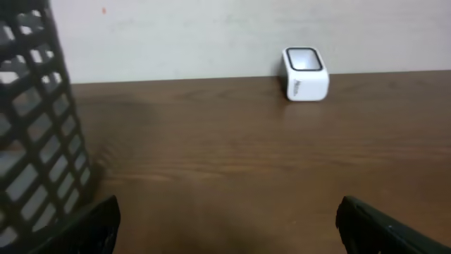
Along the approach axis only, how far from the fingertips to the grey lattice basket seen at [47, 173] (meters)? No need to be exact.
About 0.08 meters
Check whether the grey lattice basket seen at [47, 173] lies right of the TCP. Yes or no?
No
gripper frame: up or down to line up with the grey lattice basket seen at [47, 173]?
Down
